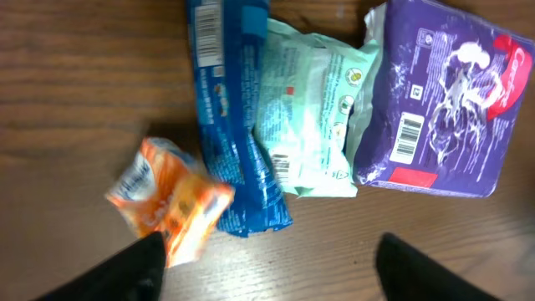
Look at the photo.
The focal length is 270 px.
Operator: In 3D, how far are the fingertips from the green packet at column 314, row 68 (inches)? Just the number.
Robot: 4.9
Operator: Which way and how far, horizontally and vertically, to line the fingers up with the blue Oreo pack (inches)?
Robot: 1.0 to the left; 2.8 up
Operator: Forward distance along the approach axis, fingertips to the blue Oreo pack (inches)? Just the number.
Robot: 4.2
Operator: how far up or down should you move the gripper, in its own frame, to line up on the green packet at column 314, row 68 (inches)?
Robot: 1.7 up
